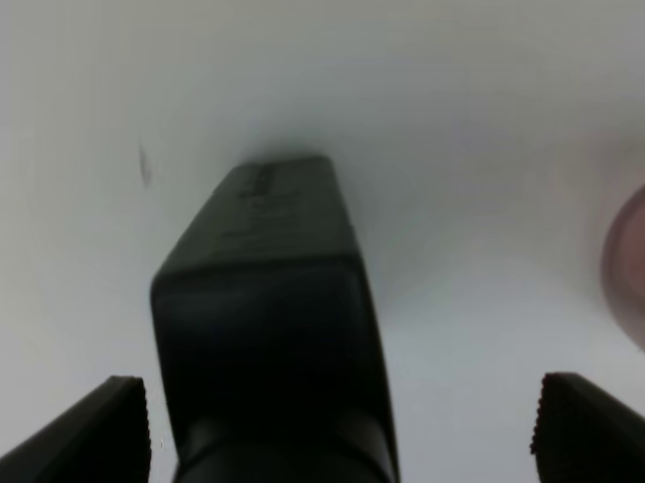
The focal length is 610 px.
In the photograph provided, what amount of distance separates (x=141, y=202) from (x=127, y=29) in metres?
0.050

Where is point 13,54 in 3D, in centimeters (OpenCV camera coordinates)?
(-8.7, -5.2, 17.4)

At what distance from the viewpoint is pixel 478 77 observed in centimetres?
18.2

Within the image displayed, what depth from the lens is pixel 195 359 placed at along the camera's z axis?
0.100m

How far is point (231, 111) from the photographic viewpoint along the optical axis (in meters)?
0.181

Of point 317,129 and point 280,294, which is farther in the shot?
point 317,129

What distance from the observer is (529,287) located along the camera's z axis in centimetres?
20.3

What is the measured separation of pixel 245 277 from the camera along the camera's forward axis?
97mm

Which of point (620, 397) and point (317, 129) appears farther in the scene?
point (620, 397)

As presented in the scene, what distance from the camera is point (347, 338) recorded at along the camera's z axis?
3.92 inches

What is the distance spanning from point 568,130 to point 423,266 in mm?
60

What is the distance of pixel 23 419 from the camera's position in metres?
0.207

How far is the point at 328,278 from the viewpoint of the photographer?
97mm

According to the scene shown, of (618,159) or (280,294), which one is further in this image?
(618,159)

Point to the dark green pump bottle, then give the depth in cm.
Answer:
(267,292), 9.7 cm

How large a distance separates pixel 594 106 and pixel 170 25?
126 millimetres

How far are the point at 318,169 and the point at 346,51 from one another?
3.7cm

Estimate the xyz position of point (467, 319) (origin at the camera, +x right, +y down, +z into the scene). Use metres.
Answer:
(0.048, 0.027, 0.205)
